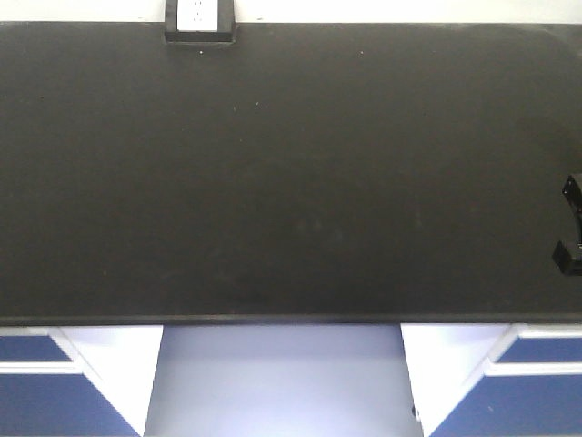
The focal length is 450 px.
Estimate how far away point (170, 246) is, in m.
0.632
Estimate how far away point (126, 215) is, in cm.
67.2
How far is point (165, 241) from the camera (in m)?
0.637
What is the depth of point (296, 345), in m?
1.345
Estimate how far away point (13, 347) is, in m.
0.727
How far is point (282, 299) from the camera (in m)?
0.582
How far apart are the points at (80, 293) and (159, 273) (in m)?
0.103
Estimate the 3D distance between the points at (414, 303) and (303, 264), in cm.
15.5
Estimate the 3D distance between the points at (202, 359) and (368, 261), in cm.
87.2
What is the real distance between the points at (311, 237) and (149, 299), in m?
0.237
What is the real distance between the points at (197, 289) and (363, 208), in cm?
27.3
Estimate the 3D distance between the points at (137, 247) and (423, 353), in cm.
77.8
